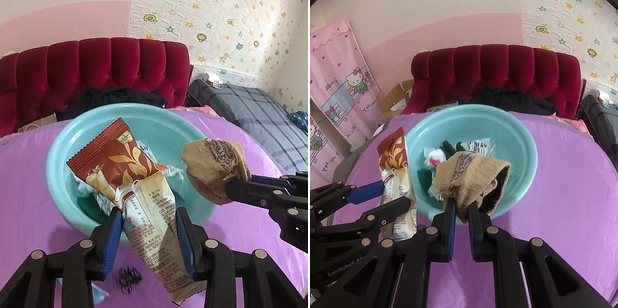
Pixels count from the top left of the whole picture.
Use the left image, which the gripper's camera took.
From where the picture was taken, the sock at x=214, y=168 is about 13.9 cm away.
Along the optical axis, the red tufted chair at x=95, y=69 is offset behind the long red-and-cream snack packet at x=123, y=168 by 71.2 cm.
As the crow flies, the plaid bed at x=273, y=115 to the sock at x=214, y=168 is 162.3 cm.
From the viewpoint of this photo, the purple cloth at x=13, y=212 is 21.3 cm away.
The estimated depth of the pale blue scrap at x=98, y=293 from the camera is 15.9 cm.
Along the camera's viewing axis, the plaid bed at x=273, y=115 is 127.8 cm out.
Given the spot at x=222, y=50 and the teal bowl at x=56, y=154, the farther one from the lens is the spot at x=222, y=50.
